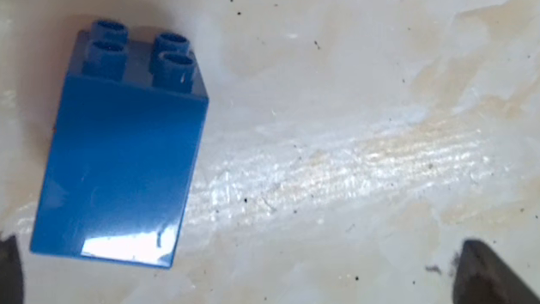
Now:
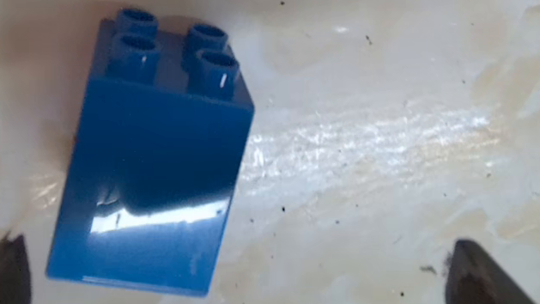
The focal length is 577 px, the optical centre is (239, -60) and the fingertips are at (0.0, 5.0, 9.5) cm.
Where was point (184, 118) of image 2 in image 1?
[149, 109]
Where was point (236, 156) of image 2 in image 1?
[195, 143]
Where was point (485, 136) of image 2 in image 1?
[425, 130]
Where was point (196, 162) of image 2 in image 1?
[160, 149]
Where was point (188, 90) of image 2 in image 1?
[153, 85]
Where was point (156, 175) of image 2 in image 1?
[125, 161]
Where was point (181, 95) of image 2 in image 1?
[146, 89]
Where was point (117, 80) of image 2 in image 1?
[90, 77]
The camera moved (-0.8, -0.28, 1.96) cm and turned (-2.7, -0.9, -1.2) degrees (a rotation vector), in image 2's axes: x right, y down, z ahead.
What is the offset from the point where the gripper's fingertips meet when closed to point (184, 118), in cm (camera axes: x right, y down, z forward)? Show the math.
In image 1: (149, 109)
Lens distortion: small
Without the rotation = (149, 109) rotated by (2.7, 0.9, 1.2) degrees = (156, 78)
Shift in y = 78 - 118 = -40 px
Pixels from centre = 78 - (-60) = 138 px
Depth = (focal length * move down - pixels from centre * move ahead) / shift = (577 * (-0.28) - 138 * 1.96) / (-40) = (-161.56 - 270.48) / (-40) = -432.04 / (-40) = 10.8 cm
Right of the camera ~ -1.0 cm
Down from the camera ~ 3.1 cm
From the fingertips = (right, down, depth) - fingertips = (-1.0, 3.1, 10.8) - (0.0, 5.0, 9.5) = (-1.0, -1.9, 1.3) cm
Between the fingers? no
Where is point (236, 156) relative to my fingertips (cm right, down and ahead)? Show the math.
In image 1: (195, 143)
Lens distortion: small
Without the rotation = (195, 143) rotated by (2.7, 0.9, 1.2) degrees = (201, 112)
Shift in y = 112 - 156 = -44 px
Pixels from centre = 112 - (-60) = 172 px
Depth = (focal length * move down - pixels from centre * move ahead) / shift = (577 * (-0.28) - 172 * 1.96) / (-44) = (-161.56 - 337.12) / (-44) = -498.68 / (-44) = 11.3 cm
Right of the camera ~ 0.0 cm
Down from the camera ~ 4.0 cm
From the fingertips = (right, down, depth) - fingertips = (0.0, 4.0, 11.3) - (0.0, 5.0, 9.5) = (0.0, -1.0, 1.8) cm
Between the fingers? no
